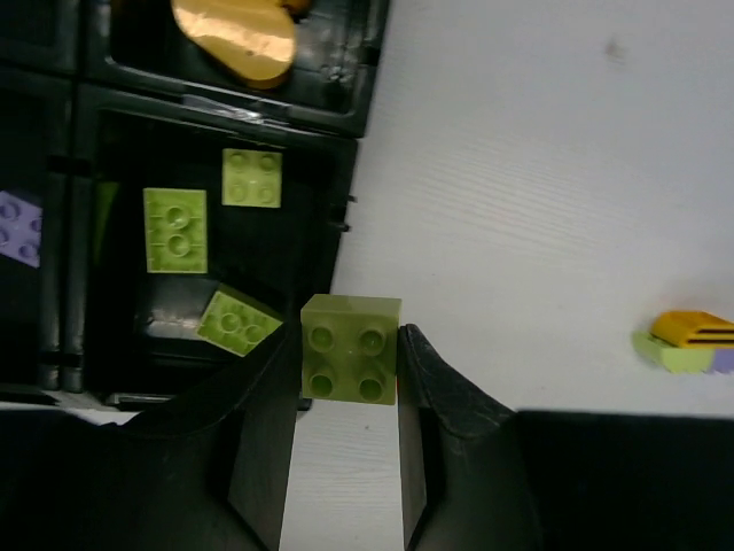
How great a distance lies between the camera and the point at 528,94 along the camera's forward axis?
0.291 m

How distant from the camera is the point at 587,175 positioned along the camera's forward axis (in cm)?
31.3

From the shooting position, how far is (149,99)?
18.4 cm

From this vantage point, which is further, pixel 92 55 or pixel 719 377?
pixel 719 377

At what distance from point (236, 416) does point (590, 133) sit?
317mm

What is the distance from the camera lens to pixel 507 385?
0.347 metres

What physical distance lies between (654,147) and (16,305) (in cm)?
43.4

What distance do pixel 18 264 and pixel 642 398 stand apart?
0.468 m

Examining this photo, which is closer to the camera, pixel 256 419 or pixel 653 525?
pixel 653 525

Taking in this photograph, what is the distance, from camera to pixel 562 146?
304mm

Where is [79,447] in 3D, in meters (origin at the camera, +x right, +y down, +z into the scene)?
(-0.025, 0.015, 0.039)

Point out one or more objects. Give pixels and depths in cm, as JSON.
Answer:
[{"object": "black tray", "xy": [345, 115], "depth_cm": 19.9}, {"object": "green brick", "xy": [350, 348], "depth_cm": 14.3}]

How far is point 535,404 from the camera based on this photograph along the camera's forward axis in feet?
1.171

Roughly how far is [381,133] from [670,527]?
27.4 centimetres

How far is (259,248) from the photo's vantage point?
0.281 m

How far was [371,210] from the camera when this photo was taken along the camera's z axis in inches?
11.50

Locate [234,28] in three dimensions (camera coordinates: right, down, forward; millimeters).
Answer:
(-63, -126, 220)

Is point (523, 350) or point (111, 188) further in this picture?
point (523, 350)
